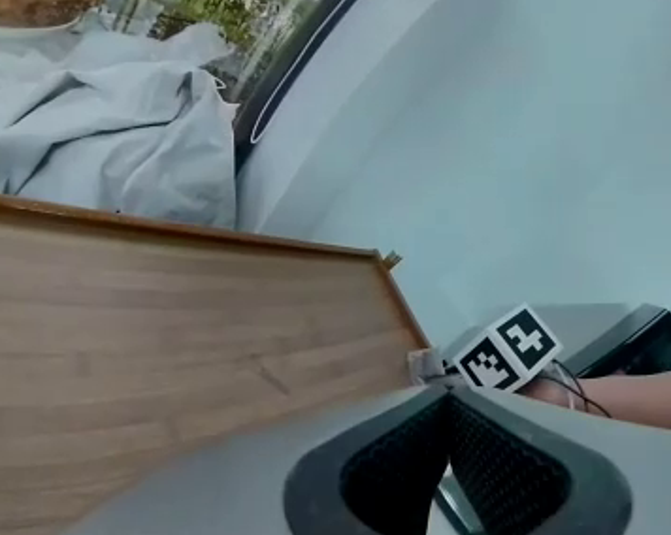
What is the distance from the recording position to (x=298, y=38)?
56.8 centimetres

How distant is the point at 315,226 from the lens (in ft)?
2.233

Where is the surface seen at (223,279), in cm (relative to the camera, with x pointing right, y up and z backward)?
(-12.9, -1.4, -34.1)

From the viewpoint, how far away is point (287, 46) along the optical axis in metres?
0.601

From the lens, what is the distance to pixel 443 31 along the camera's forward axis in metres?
0.371

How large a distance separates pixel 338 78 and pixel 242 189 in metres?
0.364

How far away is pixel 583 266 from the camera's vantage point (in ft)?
2.724

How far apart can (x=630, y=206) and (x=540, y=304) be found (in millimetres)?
560

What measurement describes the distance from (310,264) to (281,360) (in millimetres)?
156

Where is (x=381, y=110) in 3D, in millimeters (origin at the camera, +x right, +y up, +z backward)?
(70, 288, -480)

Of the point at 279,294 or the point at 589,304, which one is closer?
the point at 279,294

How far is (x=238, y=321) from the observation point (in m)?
0.322

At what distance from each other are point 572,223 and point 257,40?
1.274m

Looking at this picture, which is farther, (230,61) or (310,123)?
(230,61)

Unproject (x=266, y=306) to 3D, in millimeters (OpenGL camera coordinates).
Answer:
(-82, -45, -354)

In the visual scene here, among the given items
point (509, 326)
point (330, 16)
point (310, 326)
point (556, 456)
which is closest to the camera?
point (556, 456)

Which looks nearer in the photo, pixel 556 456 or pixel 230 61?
pixel 556 456

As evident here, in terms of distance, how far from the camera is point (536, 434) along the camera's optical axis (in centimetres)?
5.7

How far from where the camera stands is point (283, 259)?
41.2 centimetres

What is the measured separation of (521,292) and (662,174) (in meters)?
0.774

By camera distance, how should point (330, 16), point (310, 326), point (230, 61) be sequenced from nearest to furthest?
point (310, 326) < point (330, 16) < point (230, 61)

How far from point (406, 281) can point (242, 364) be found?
83.7 centimetres

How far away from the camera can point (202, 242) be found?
1.148 ft
